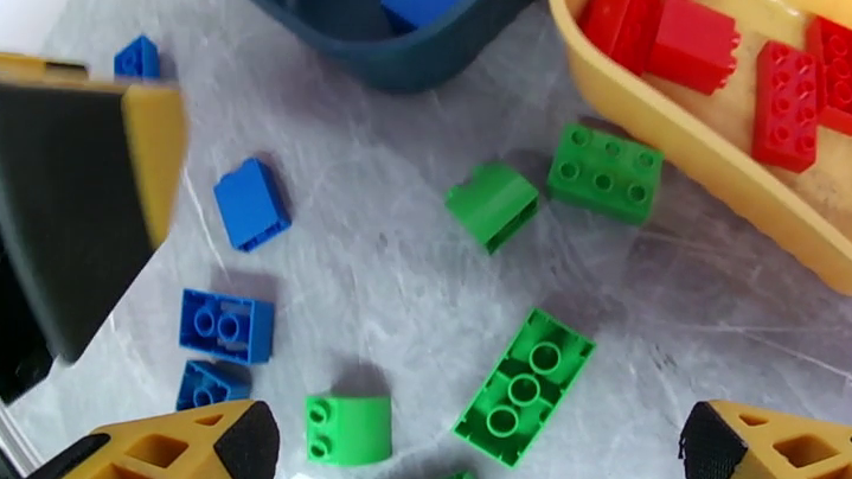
[request] Scanning this image right to left, as in Arabic, would you reach the small green brick at x=606, y=173 before or after the centre?
[reply] before
[request] Swinging the camera to the right, is the small green brick at x=606, y=173 lost from view earlier or later than the middle of the current shot?
[reply] later
